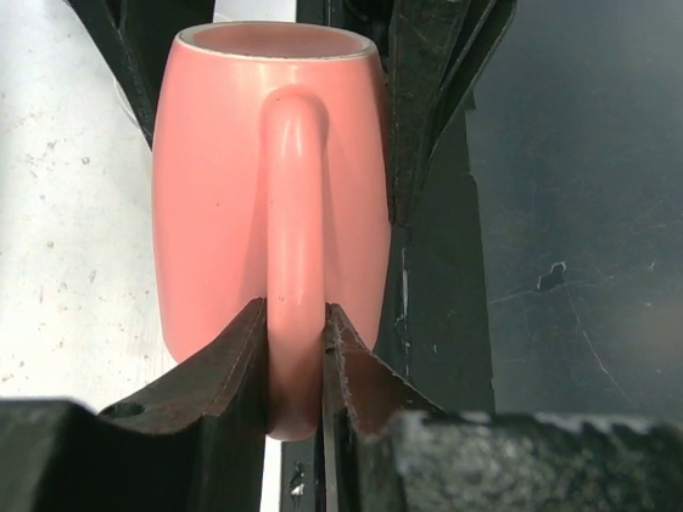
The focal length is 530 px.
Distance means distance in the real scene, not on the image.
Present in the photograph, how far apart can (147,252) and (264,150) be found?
0.323m

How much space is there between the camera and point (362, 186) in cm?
14.9

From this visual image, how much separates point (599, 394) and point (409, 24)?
0.410m

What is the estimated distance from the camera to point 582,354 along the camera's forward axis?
0.452 meters

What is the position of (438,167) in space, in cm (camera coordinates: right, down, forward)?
(8.7, -8.0, 47.9)

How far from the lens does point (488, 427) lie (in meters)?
0.033

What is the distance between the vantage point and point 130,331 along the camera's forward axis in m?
0.405

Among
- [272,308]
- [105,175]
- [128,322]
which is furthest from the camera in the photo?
[105,175]

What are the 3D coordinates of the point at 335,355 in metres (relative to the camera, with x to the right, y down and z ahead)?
(-0.001, 0.019, 0.101)

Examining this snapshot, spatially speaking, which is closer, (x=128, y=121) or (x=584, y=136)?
(x=128, y=121)

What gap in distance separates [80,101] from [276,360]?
1.409ft

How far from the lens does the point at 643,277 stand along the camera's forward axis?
481 mm

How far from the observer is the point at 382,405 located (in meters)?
0.078

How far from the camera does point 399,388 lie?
0.281ft

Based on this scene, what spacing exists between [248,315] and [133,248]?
333 mm

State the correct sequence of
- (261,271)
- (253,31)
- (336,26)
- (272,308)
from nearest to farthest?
(272,308), (261,271), (253,31), (336,26)

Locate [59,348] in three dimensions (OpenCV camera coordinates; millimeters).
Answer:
(-218, 71, 394)

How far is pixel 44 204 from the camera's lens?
16.68 inches

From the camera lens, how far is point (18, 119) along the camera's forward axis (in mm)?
441

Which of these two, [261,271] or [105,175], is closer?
[261,271]

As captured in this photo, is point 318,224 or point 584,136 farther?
point 584,136

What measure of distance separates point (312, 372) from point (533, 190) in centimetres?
42.0
